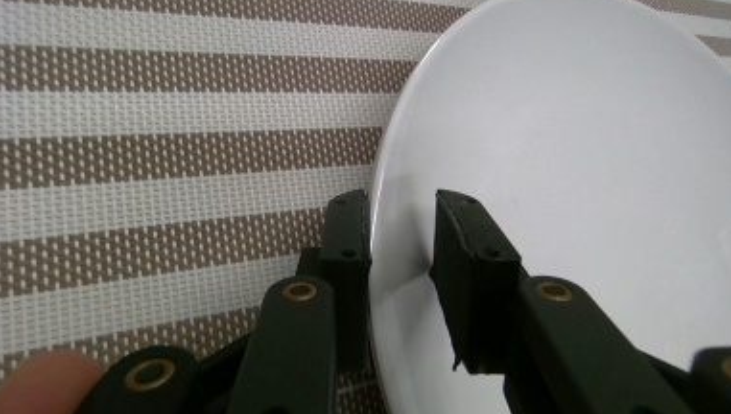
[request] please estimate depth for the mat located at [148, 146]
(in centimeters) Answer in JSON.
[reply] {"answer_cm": 10.1}
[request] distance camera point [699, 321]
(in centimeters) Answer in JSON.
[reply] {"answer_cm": 15.2}
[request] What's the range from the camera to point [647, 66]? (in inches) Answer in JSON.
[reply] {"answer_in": 6.3}
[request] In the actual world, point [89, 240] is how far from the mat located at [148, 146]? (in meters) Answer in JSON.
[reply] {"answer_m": 0.025}
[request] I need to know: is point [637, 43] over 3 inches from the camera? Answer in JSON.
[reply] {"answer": true}
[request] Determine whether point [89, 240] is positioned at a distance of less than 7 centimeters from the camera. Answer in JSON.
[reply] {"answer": false}
